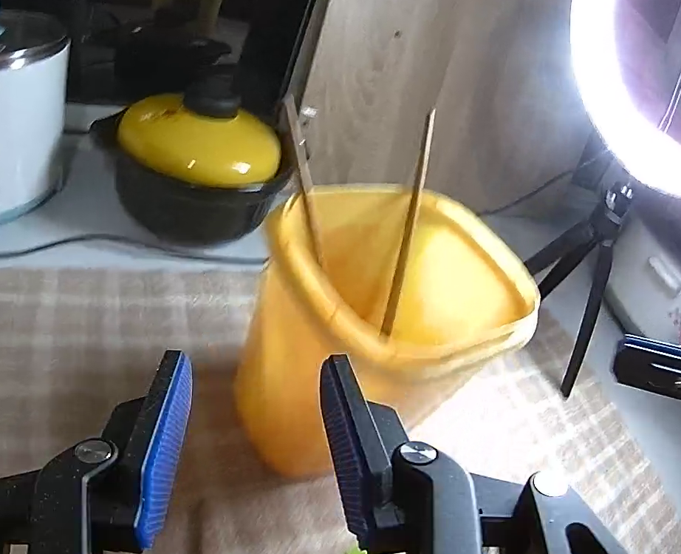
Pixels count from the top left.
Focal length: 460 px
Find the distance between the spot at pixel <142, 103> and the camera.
35.2 cm.

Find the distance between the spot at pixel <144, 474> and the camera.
6.9 cm.

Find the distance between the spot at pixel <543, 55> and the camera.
54.8 cm.

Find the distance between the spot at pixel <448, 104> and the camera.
53.1 cm.

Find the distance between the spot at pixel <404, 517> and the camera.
7.2 cm.

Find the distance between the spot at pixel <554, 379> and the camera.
44.2 cm.

